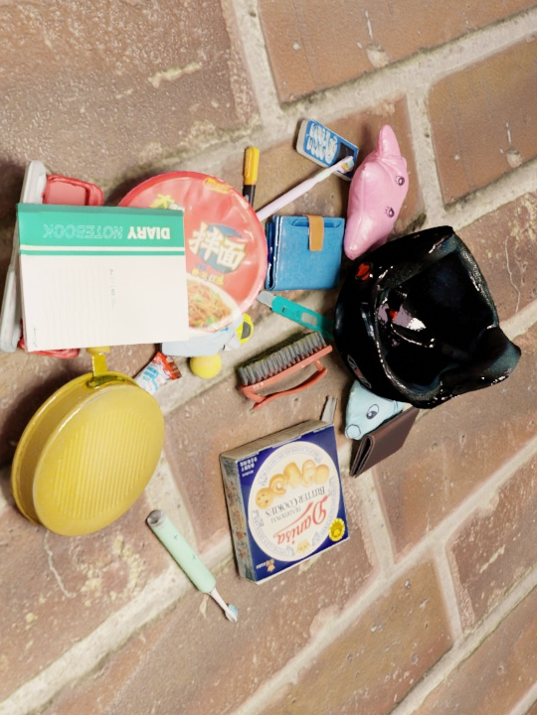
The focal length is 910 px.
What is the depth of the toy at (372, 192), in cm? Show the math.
Edge pixels: (395, 135), (346, 257)
Actual size across the line of sight ≈ 18.9 cm
Size in pixels = √((395 − 346)² + (257 − 135)²) = 131 px
Distance = focal length × actual size / size in pixels = 910 × 18.9 / 131 = 131.3 cm
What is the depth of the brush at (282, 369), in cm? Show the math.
Edge pixels: (240, 391), (331, 346)
Actual size across the line of sight ≈ 14.0 cm
Size in pixels = √((331 − 240)² + (391 − 346)²) = 102 px
Distance = focal length × actual size / size in pixels = 910 × 14.0 / 102 = 124.9 cm
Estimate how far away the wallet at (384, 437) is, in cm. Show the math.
Edge pixels: (350, 462), (417, 417)
Actual size across the line of sight ≈ 12.5 cm
Size in pixels = √((417 − 350)² + (462 − 417)²) = 81 px
Distance = focal length × actual size / size in pixels = 910 × 12.5 / 81 = 140.4 cm
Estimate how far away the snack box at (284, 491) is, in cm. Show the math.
Edge pixels: (276, 432), (297, 565)
Actual size across the line of sight ≈ 18.8 cm
Size in pixels = √((297 − 276)² + (565 − 432)²) = 135 px
Distance = focal length × actual size / size in pixels = 910 × 18.8 / 135 = 126.7 cm
